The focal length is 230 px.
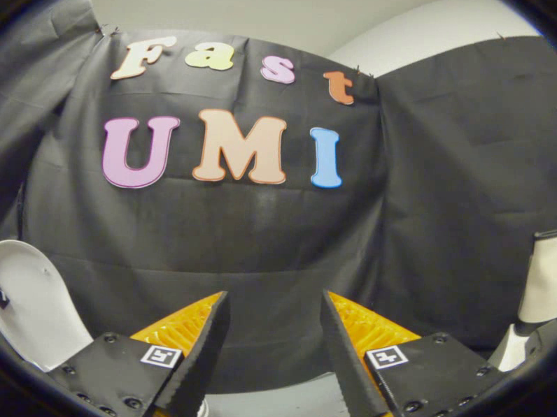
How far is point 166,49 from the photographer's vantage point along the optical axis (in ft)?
2.225

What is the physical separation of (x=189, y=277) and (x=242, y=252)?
21.0cm

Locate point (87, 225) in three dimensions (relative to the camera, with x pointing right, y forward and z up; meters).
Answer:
(-0.641, 0.570, -0.069)

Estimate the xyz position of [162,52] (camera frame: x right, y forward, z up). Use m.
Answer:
(-0.516, 0.673, 0.781)

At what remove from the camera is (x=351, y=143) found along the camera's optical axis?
39.97 inches

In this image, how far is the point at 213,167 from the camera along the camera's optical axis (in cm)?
73.5

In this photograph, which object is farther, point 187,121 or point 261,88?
point 261,88

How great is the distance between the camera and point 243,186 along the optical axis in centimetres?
78.2

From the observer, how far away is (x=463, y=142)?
78.1cm

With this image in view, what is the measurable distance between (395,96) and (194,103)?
1.142 metres

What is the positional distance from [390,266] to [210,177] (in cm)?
95.8

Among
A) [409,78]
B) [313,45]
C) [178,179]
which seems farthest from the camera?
[313,45]

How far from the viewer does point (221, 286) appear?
72.6 centimetres

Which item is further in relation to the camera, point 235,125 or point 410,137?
point 410,137

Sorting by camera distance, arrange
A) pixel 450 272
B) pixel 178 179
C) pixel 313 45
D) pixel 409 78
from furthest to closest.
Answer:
pixel 313 45
pixel 409 78
pixel 450 272
pixel 178 179

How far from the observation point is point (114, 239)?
23.87 inches

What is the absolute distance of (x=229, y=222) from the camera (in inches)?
29.78

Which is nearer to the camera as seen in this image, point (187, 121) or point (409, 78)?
point (187, 121)

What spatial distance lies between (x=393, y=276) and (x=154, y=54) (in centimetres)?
164.3

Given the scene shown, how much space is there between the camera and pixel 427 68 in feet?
2.946

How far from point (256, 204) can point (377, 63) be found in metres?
1.617

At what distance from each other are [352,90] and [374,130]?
29.1 centimetres

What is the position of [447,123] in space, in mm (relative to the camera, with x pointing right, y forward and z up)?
(853, 849, 495)
